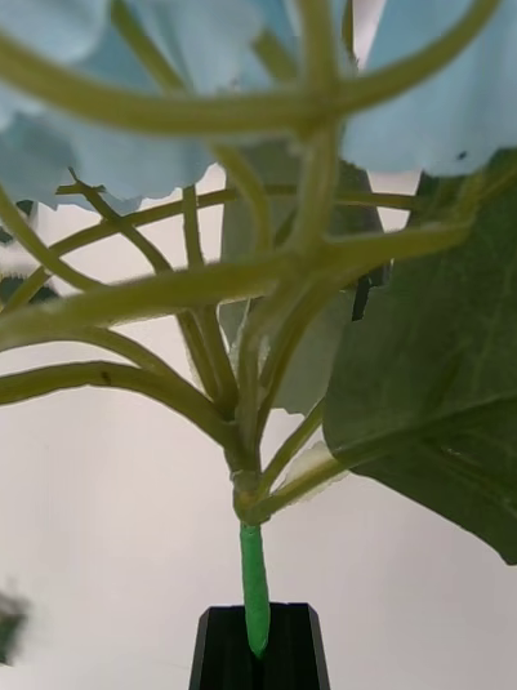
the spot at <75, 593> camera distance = 424 mm
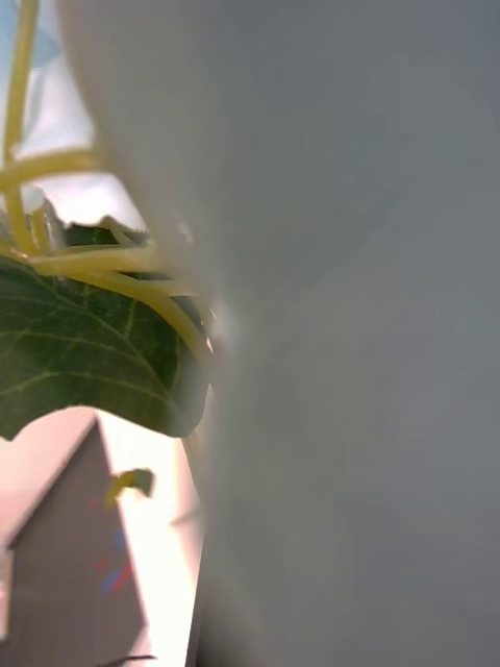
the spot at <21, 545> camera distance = 2828 mm
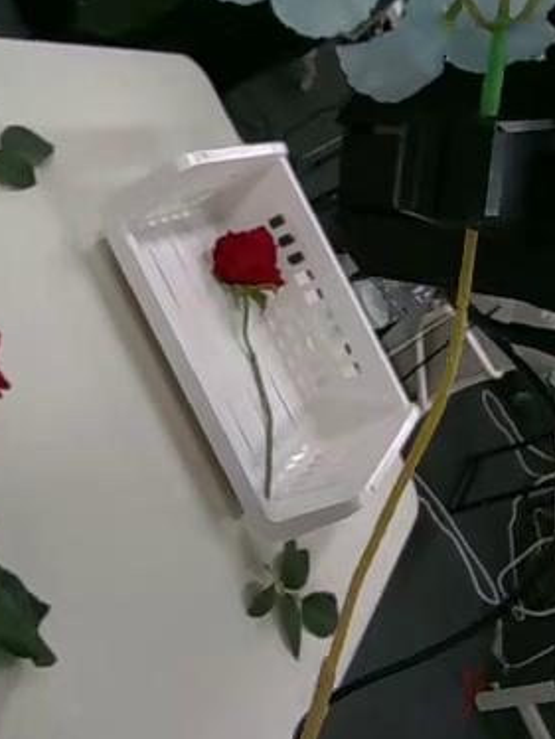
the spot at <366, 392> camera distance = 944 mm
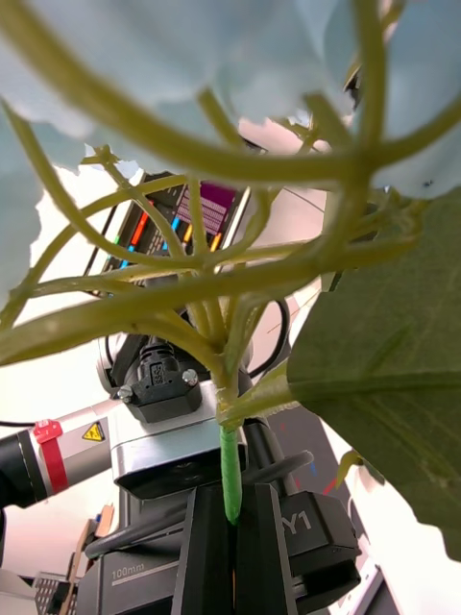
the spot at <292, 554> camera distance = 142 mm
